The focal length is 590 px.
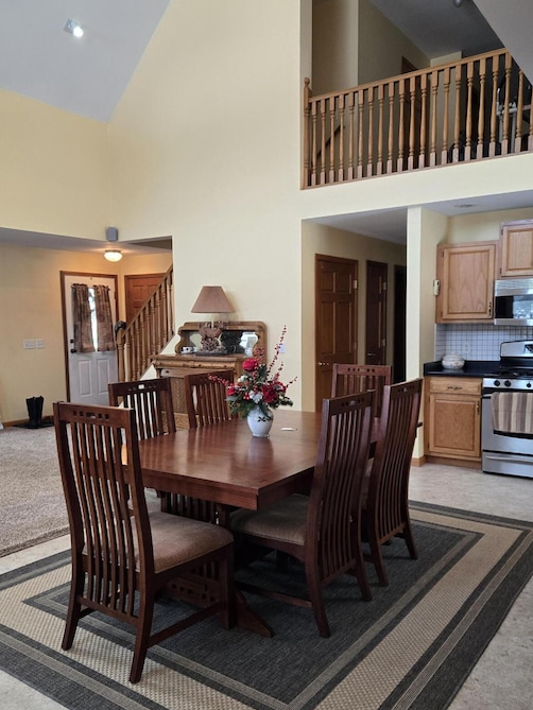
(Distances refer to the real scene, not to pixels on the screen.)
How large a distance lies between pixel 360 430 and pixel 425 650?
0.97 meters

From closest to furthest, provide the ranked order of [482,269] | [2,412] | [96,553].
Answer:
1. [96,553]
2. [482,269]
3. [2,412]

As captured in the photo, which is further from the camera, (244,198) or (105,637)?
(244,198)

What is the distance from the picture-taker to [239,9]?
6.26m

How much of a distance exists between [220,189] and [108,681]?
5314 mm

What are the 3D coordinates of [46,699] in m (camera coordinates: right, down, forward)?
(-0.82, 1.29, 2.14)

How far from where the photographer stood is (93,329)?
29.5ft

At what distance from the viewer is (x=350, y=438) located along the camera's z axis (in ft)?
8.78

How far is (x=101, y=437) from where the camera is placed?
2235 mm

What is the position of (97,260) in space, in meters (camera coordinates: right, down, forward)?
(-2.62, -1.45, 9.15)

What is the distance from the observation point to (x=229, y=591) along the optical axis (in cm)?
261

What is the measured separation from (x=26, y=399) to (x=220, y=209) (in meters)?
3.87

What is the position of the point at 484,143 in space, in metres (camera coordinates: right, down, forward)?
(1.85, -1.79, 5.14)

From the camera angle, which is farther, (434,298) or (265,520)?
(434,298)

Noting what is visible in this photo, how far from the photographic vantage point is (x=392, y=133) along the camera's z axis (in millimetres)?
5482

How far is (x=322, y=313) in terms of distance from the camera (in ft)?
20.5

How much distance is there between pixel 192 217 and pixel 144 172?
974mm

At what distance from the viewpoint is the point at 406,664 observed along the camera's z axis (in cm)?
236

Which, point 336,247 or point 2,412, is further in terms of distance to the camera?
point 2,412

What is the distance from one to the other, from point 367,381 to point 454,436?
5.36 feet

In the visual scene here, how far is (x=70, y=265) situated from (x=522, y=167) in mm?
6295

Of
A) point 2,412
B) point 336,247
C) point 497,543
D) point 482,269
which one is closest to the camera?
point 497,543

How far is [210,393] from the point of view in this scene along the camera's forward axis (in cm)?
386
